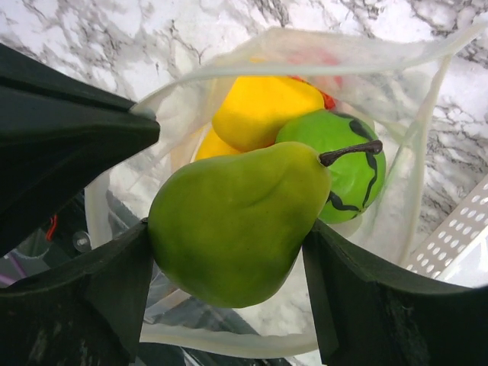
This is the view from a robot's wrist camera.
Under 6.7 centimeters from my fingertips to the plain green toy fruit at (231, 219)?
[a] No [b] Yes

b

